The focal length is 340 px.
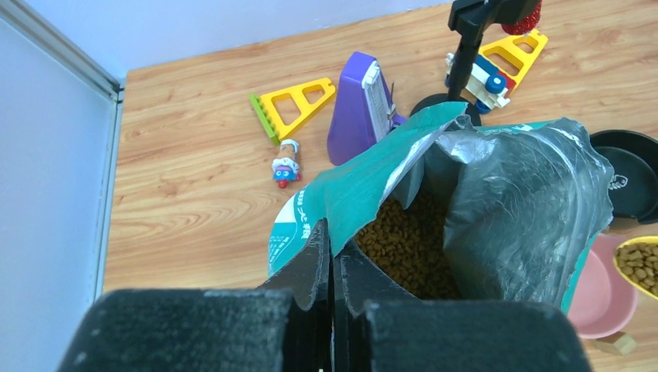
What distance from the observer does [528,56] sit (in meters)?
0.524

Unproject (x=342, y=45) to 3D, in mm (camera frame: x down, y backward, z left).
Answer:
(-262, -609, -14)

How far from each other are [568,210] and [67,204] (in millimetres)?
673

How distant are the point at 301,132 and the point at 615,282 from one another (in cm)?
46.9

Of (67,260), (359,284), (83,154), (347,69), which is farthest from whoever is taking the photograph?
(83,154)

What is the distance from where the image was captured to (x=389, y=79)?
1.869 feet

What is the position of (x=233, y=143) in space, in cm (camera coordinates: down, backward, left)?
(-7.7, -56.8, 17.1)

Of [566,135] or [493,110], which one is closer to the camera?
[566,135]

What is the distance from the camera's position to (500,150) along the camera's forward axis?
0.456 ft

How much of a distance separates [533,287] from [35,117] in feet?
2.246

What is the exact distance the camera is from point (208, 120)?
0.593 m

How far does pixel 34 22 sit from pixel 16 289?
16.06 inches

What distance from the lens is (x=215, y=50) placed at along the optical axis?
64.7 cm

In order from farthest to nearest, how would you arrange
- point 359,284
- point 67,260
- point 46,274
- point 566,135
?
1. point 67,260
2. point 46,274
3. point 566,135
4. point 359,284

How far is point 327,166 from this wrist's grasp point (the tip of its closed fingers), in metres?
0.384

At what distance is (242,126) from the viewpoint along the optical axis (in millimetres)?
578

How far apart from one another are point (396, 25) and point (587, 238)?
573 mm

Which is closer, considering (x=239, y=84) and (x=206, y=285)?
(x=206, y=285)

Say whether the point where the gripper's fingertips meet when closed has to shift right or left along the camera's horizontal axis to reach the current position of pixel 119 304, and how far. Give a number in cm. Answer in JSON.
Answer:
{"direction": "left", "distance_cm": 2.1}

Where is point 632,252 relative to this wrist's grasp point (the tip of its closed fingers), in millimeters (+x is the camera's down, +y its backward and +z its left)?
(34, -119, -242)

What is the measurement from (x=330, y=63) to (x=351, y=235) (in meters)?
0.544

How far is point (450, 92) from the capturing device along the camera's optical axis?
0.437 metres

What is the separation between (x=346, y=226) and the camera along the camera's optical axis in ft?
0.378

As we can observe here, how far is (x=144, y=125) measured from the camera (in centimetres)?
60.9

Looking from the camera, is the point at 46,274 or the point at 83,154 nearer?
the point at 46,274

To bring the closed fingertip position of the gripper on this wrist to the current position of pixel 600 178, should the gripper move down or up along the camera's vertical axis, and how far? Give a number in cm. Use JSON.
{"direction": "up", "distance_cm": 2.2}

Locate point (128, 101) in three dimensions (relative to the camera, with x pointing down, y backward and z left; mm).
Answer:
(-168, -635, 394)
